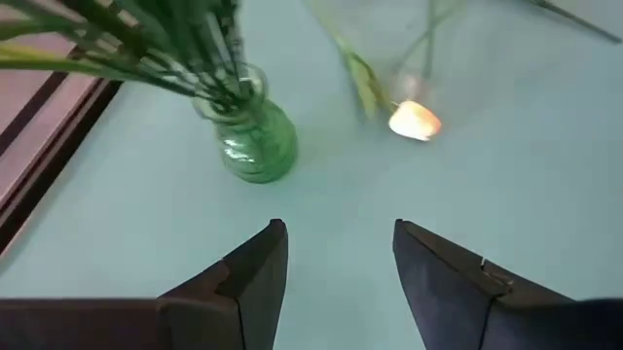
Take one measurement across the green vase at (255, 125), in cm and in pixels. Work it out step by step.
Real size ≈ 6.1 cm
Edge pixels: (219, 147), (281, 110)
Apparent size = √((281 - 219)² + (147 - 110)²) = 72 px
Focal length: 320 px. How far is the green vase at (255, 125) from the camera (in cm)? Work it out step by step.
Distance = focal length · real size / apparent size = 320 · 6.1 / 72 = 27.1 cm
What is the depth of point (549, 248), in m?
0.301
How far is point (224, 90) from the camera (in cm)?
19.5
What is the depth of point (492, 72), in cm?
35.5
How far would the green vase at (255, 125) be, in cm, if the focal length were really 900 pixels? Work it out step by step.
Distance = focal length · real size / apparent size = 900 · 6.1 / 72 = 76.2 cm
